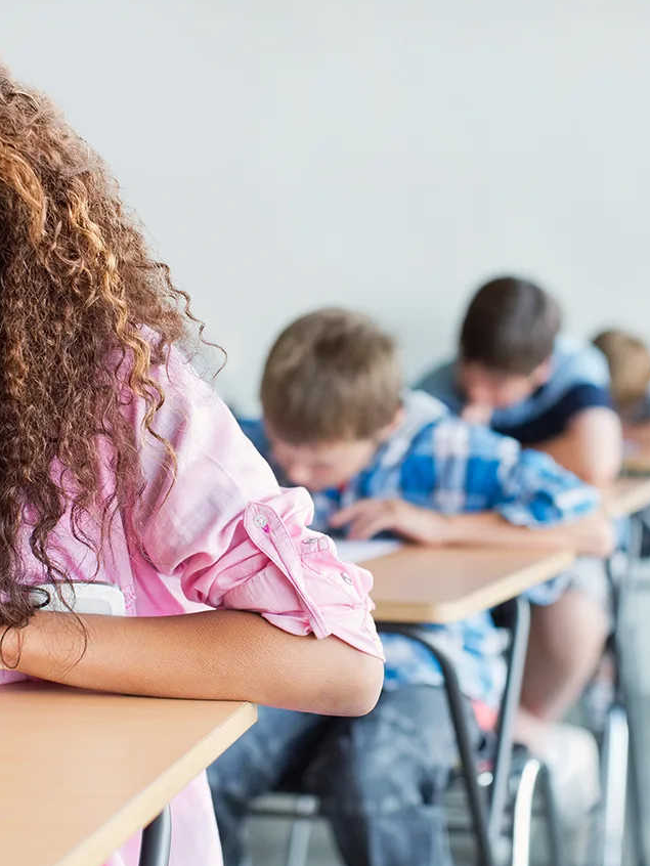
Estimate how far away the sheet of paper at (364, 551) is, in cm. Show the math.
Endpoints: (335, 546), (401, 546)
Physical span ~ 9.8 cm
Span in the image = 401 - 335 = 66 px
Focal length ~ 1450 px
Distance from the camera = focal length * physical span / span in the image = 1450 * 9.8 / 66 = 215.3 cm
